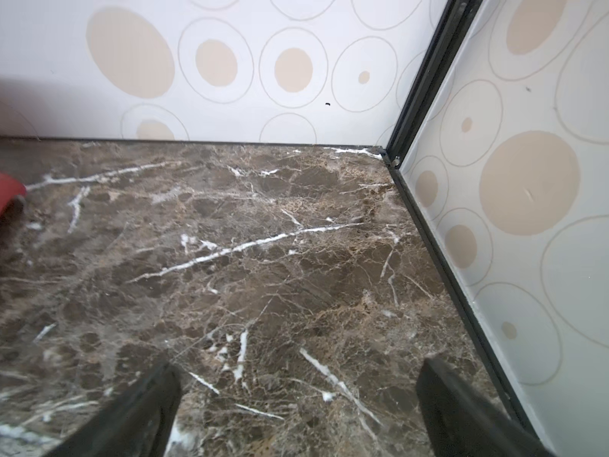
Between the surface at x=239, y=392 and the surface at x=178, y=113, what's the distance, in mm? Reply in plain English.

The surface at x=239, y=392 and the surface at x=178, y=113 sit about 389mm from each other.

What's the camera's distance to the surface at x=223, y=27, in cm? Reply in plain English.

The distance between the lens and the surface at x=223, y=27 is 34.1cm.

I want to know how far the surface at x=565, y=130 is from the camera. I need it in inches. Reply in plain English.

The distance between the lens and the surface at x=565, y=130 is 9.8in.

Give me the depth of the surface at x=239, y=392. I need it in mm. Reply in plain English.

From the viewpoint of this photo, the surface at x=239, y=392 is 215mm away.

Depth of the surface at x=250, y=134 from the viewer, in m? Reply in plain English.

The depth of the surface at x=250, y=134 is 0.448m.

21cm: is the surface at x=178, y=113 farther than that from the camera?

yes

